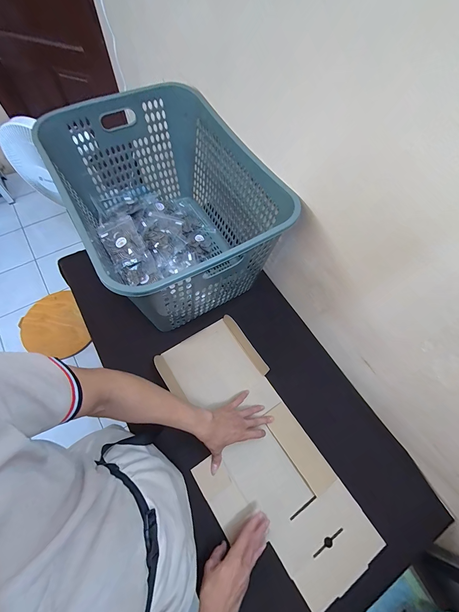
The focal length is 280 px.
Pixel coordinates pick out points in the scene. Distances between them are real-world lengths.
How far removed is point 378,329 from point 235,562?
51.4 centimetres

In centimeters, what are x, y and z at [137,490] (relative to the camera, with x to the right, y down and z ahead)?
(-14.1, 28.4, 42.6)

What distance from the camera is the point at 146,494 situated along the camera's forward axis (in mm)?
432

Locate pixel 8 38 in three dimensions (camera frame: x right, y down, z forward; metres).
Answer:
(-1.052, -1.271, 1.319)

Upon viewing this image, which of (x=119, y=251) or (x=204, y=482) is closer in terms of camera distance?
(x=204, y=482)

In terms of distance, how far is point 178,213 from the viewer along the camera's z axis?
36.96 inches

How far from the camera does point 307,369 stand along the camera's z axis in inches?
30.91

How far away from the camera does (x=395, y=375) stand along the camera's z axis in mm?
576

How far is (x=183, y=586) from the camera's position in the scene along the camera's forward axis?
435mm

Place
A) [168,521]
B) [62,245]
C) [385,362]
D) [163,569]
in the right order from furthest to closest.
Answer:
[62,245]
[385,362]
[168,521]
[163,569]

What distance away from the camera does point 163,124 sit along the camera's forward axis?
2.619 feet

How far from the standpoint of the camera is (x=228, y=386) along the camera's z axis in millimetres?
748

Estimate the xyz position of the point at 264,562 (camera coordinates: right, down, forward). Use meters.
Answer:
(0.072, 0.530, 0.573)

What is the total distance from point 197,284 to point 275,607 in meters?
0.64

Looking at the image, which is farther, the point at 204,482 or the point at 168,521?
the point at 204,482

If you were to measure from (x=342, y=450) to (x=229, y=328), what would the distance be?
42.2 centimetres

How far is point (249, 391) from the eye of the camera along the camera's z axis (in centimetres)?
73.8

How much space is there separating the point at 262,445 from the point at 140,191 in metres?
0.85

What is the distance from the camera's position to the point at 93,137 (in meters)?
0.74

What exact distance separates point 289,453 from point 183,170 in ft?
2.99

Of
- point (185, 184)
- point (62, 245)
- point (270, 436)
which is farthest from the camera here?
point (62, 245)

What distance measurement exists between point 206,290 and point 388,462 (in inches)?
23.03

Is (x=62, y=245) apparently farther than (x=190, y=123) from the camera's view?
Yes
